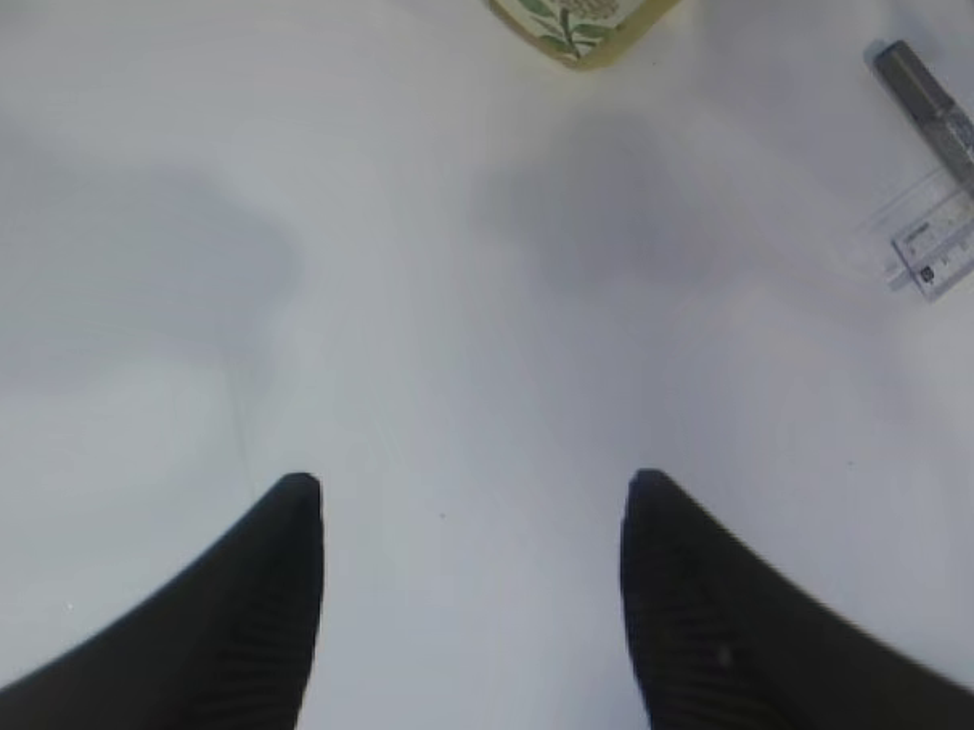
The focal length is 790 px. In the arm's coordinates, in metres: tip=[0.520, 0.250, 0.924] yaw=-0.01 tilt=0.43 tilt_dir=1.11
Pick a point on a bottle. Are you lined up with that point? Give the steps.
Bottle: pixel (582, 10)
Going straight down, the gripper lands at: (387, 425)
Gap right in the picture ≈ 0.048 m
Gap up in the picture ≈ 0.117 m
Picture right, in the arm's axes = (cos(yaw), sin(yaw)) = (cos(-0.01), sin(-0.01)) = (1.000, -0.010)
Picture up, in the arm's axes = (-sin(yaw), cos(yaw)) = (0.010, 1.000)
Move = gap right * picture right + gap up * picture up = 0.048 * (1.000, -0.010) + 0.117 * (0.010, 1.000) = (0.049, 0.117) m
New position = tip + move = (0.520, 0.250) + (0.049, 0.117) = (0.569, 0.367) m
Distance to move = sqrt(0.049^2 + 0.117^2) = 0.127 m
Lined up (within 0.02 m)? 0.127 >= 0.02, so no
